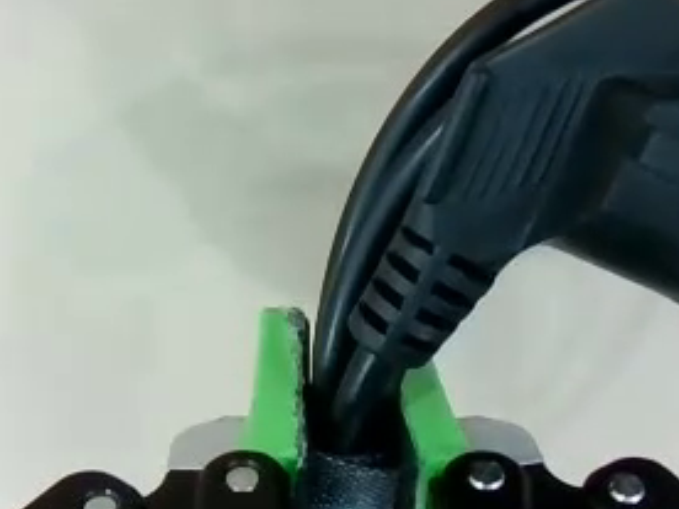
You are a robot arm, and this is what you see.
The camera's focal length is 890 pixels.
(1) Depth reading at point 441,237?
A) 0.124 m
B) 0.082 m
Solution: A
(2) Depth reading at point 660,350?
A) 0.248 m
B) 0.064 m
C) 0.126 m
D) 0.487 m
Solution: A
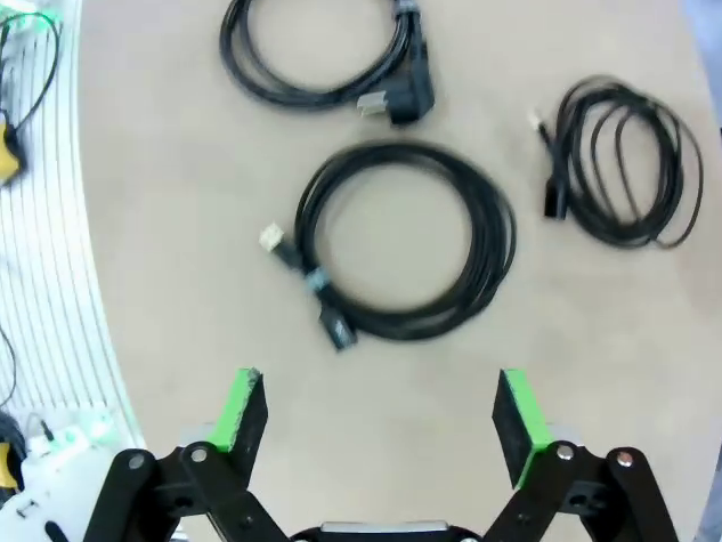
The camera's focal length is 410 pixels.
(3) Depth reading at the tied coil @ 403,241?
A) 0.488 m
B) 0.299 m
Solution: B
(4) Depth reading at the small coil @ 625,162?
A) 0.610 m
B) 0.284 m
Solution: B
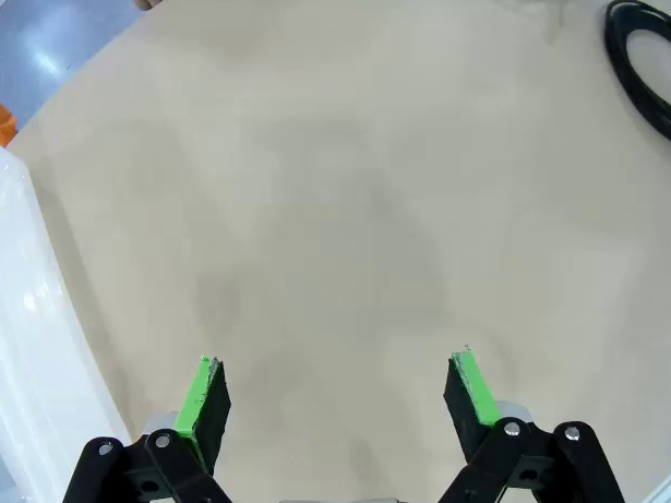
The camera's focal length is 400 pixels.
(5) Depth reading at the white translucent box wall @ 21,355?
A) 0.339 m
B) 0.169 m
Solution: B
(6) Depth reading at point 657,180?
A) 0.348 m
B) 0.227 m
Solution: B
